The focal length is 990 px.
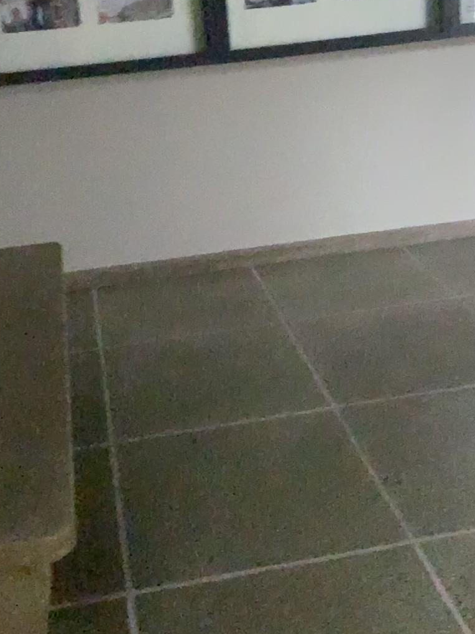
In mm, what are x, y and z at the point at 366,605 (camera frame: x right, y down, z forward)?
(280, 624, 2204)

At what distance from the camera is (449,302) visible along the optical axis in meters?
3.73

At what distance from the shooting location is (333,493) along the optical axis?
103 inches

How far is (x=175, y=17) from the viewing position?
3.84 meters

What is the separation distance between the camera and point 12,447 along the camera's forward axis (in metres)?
2.05

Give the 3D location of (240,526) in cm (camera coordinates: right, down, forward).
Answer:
(1, 52, 251)

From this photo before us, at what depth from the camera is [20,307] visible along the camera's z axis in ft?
9.09

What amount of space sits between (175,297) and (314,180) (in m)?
0.80

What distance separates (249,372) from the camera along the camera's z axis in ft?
10.9

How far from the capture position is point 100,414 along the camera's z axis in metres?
3.09

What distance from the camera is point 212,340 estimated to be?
3.58m

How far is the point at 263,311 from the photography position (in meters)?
3.79

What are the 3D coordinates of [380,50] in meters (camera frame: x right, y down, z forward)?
(0.59, -1.10, 4.06)
